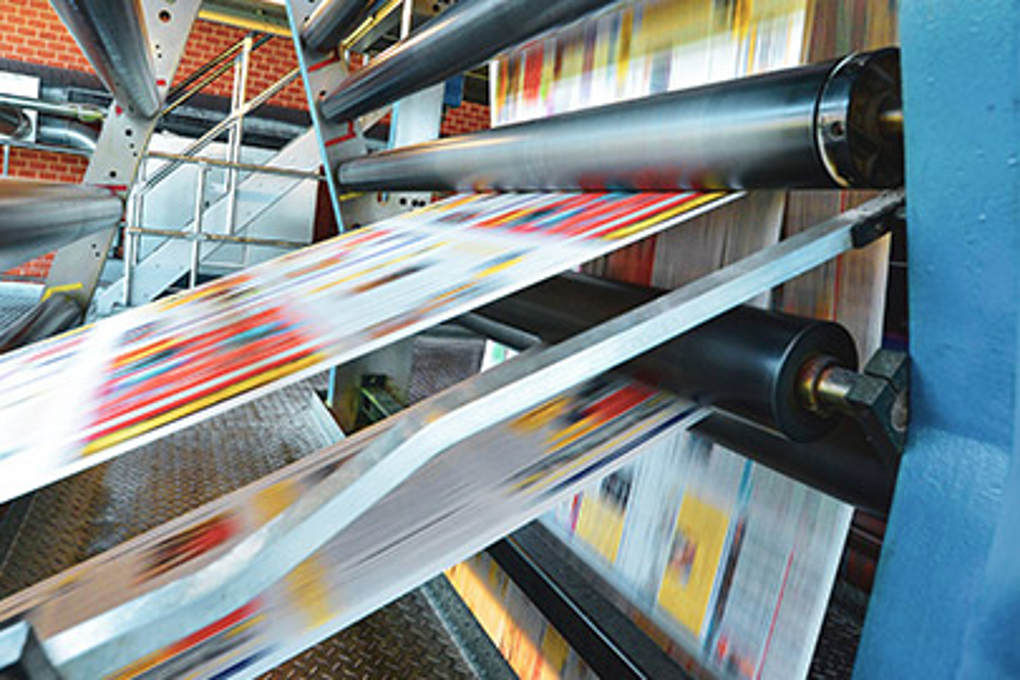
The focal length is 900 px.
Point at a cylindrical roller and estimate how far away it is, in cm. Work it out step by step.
Pixel: (681, 142)
Endpoints: (338, 177), (897, 107)
Size in pixels = √((897 - 338)² + (177 - 107)²) = 563 px
Physical size ≈ 110.0 cm
Distance from the camera = focal length · physical size / size in pixels = 900 · 110.0 / 563 = 175.8 cm
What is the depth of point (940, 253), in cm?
154.8
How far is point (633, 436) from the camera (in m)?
1.646
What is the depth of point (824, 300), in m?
1.879
